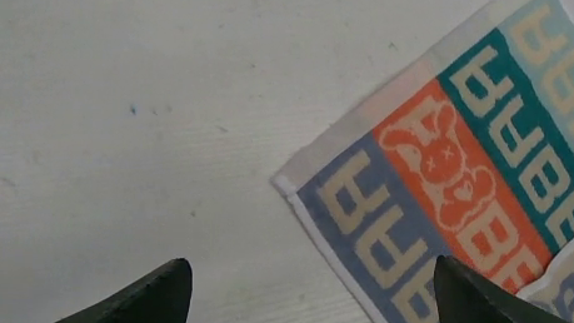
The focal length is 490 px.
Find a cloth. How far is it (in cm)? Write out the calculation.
Location: (492, 148)
Edges: (401, 73), (548, 261)
Size in pixels = √((548 - 401)² + (261 - 73)²) = 239 px
Real size ≈ 16.8 cm
Depth = focal length × real size / size in pixels = 490 × 16.8 / 239 = 34.4 cm
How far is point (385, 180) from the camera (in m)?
0.303
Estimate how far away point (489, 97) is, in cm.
33.0
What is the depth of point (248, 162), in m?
0.276
